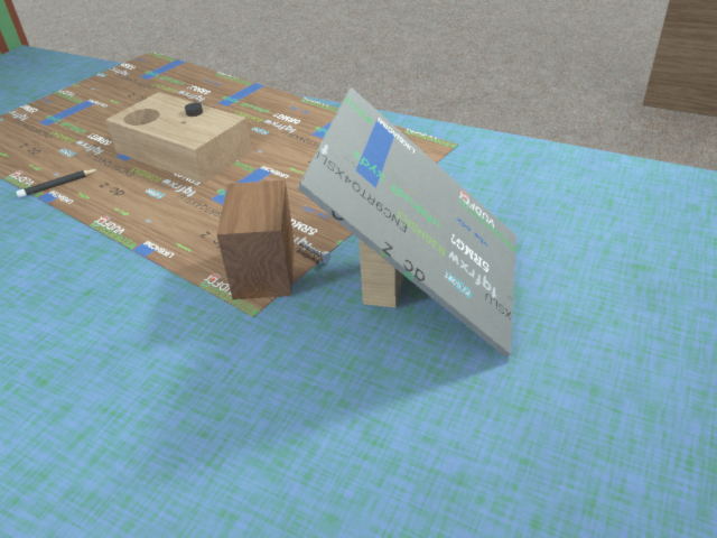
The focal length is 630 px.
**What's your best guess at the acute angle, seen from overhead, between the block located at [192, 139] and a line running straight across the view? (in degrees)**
34°

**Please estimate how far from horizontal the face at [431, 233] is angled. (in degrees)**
43°

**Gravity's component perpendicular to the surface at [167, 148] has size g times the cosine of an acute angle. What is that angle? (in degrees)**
90°

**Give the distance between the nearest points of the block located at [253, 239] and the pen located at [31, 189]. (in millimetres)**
264mm

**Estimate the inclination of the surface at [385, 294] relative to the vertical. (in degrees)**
0°

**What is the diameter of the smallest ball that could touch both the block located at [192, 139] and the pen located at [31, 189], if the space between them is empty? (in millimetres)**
48mm

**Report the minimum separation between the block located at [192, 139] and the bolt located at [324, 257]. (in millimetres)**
186mm

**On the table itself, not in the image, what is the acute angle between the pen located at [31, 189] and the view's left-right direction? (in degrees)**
32°

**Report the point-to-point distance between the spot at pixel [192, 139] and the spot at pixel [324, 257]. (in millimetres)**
251mm

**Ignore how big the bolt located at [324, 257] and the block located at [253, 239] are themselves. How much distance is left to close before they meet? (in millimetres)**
6mm

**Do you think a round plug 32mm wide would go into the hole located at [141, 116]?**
Yes

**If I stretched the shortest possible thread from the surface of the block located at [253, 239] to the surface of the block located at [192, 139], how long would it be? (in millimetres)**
143mm

